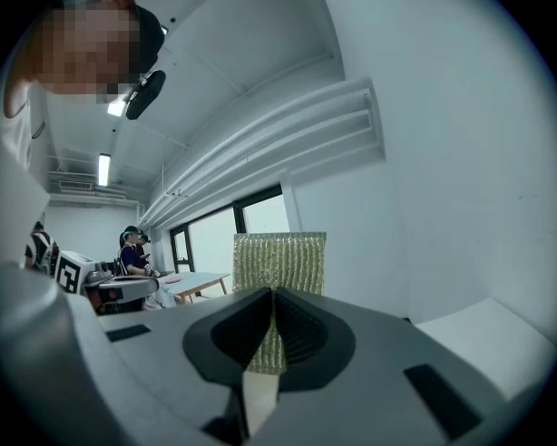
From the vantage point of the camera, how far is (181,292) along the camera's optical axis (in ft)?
3.73

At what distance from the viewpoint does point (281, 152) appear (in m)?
1.40

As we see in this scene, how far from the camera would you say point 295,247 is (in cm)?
12.9

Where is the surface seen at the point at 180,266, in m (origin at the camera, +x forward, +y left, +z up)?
(2.954, 2.463, -1.098)

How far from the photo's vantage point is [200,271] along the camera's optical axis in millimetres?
2588

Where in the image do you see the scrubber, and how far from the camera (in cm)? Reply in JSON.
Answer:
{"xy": [279, 262], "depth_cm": 12.7}

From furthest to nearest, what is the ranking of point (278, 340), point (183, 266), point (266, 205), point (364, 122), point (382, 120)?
point (183, 266), point (266, 205), point (364, 122), point (382, 120), point (278, 340)

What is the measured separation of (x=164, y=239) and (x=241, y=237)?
4.11 metres

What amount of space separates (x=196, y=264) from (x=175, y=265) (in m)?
1.04

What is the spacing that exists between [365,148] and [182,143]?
9.263 feet

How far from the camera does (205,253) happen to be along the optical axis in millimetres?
2484

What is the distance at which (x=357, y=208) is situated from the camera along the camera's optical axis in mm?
1107

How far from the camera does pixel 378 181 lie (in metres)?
1.02

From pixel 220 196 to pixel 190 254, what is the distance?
1777 mm

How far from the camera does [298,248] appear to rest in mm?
129

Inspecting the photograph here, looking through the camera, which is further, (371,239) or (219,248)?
(219,248)

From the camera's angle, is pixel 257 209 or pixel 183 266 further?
pixel 183 266

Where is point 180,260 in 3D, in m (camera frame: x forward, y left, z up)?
(2.944, 2.468, -0.953)
